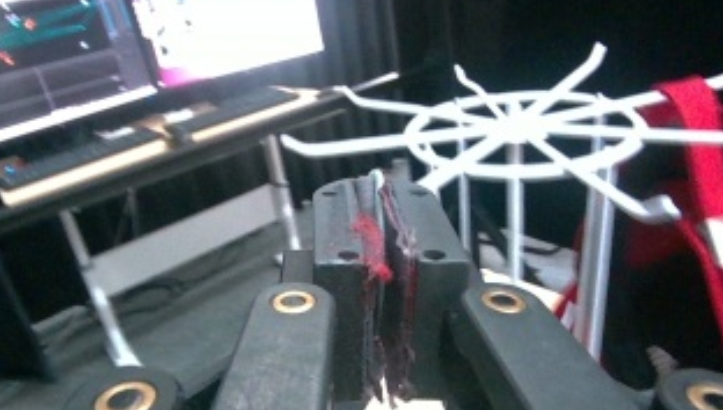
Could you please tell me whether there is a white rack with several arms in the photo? Yes, there is.
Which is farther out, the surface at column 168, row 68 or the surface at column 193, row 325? surface at column 193, row 325
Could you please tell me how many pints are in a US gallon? Eight pints.
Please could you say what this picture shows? A dark robot gripper points towards a white metal rack with spreading arms, with a desk and lit screens to the left.
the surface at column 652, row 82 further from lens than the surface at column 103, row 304 no
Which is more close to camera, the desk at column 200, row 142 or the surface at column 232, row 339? desk at column 200, row 142
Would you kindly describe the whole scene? A black gripper with brass-coloured rings at its joints fills the lower middle of the view, with some red fibres caught between its jaws. Behind it, a white rack with radiating arms has red fabric hanging at the right. On the left is a desk with keyboards and bright screens, in front of dark curtains.
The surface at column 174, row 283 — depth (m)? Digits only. 2.12
